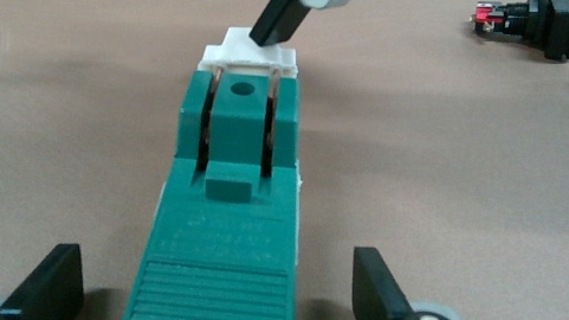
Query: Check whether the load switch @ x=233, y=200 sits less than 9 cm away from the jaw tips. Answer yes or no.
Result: Yes
